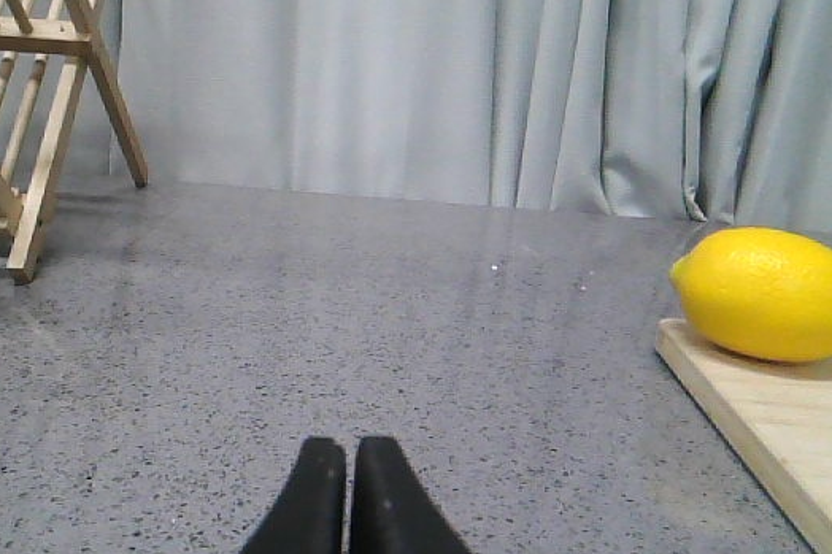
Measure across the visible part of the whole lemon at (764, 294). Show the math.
Physical size ~ 6.4 cm
Edges: (764, 227), (764, 357)
Size in the image = 357 - 227 = 130 px
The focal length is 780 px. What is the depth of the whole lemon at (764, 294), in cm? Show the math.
Distance = focal length * physical size / size in the image = 780 * 6.4 / 130 = 38.4 cm
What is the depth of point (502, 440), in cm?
33.3
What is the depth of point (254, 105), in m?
0.75
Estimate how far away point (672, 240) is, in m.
0.69
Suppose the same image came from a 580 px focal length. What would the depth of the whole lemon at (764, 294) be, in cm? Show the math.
Distance = focal length * physical size / size in the image = 580 * 6.4 / 130 = 28.6 cm
